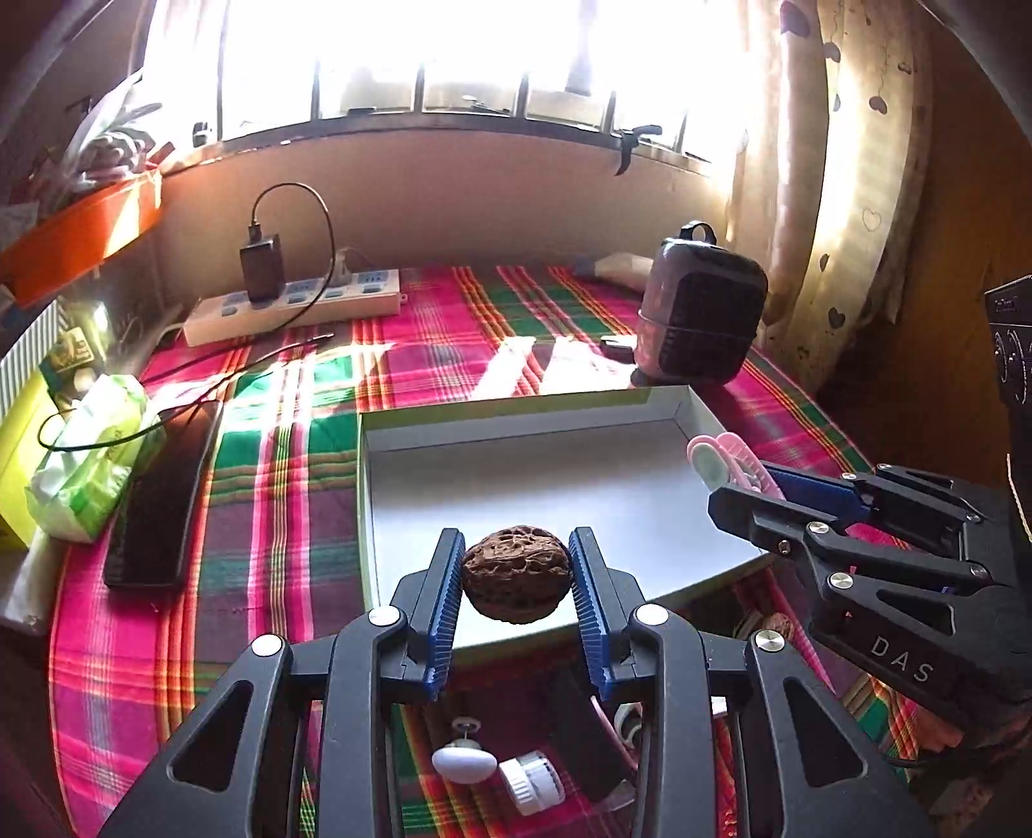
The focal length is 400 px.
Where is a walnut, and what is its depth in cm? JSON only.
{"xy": [517, 574], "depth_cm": 9.8}
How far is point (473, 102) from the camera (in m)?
0.403
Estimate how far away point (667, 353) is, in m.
0.321
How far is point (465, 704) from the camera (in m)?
0.150
